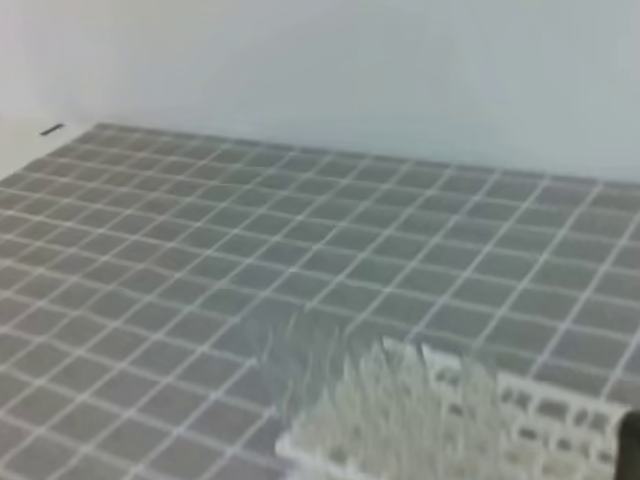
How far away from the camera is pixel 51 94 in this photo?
1.179 meters

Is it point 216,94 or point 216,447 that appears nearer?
point 216,447

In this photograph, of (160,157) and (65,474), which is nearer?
(65,474)

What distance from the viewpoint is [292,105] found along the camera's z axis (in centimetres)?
94.6

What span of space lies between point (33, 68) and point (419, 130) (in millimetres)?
569

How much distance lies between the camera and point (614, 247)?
0.669 m

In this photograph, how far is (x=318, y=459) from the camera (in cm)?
42.5

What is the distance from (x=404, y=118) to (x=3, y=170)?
0.496m

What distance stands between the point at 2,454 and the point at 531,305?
0.377 m

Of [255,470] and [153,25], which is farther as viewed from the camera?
[153,25]

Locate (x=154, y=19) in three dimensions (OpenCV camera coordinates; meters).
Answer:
(-0.183, -0.244, 0.997)

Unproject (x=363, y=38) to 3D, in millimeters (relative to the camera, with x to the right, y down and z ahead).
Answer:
(41, -193, 850)

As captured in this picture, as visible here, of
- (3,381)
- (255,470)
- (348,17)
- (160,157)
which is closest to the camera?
(255,470)

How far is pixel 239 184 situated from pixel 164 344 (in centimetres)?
27.0

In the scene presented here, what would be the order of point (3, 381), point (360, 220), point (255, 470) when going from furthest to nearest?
point (360, 220)
point (3, 381)
point (255, 470)

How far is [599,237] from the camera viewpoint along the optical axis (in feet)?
2.250

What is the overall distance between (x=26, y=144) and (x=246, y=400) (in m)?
0.664

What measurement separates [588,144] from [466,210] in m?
0.124

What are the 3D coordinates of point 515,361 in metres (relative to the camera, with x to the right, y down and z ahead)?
(0.129, 0.080, 0.570)

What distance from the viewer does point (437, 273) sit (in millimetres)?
683

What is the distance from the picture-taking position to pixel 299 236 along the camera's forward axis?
77.6 cm

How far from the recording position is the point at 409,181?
830 mm

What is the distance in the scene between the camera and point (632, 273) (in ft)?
2.079
